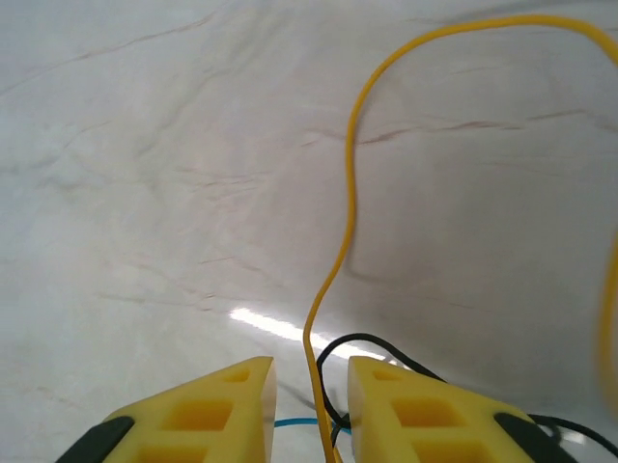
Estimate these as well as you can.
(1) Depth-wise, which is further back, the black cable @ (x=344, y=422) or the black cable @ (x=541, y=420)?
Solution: the black cable @ (x=344, y=422)
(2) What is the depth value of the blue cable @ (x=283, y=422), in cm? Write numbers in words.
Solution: thirteen centimetres
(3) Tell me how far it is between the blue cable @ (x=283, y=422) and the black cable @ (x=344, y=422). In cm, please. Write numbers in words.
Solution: two centimetres
